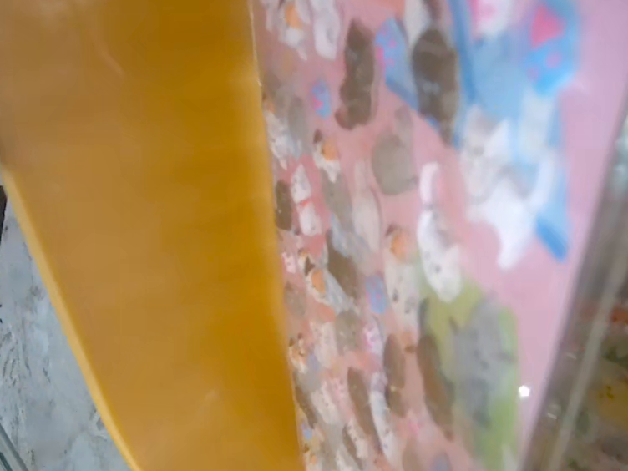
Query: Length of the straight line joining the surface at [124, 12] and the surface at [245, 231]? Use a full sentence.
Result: The straight-line distance between the surface at [124, 12] and the surface at [245, 231] is 5.4 cm.
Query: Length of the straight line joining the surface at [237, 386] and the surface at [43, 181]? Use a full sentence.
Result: The straight-line distance between the surface at [237, 386] and the surface at [43, 181] is 7.2 cm.
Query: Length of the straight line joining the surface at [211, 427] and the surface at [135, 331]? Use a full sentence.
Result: The straight-line distance between the surface at [211, 427] and the surface at [135, 331] is 3.5 cm.
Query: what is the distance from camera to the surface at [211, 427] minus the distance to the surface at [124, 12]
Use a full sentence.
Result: Relative to the surface at [124, 12], the surface at [211, 427] is further back by 3.6 cm.
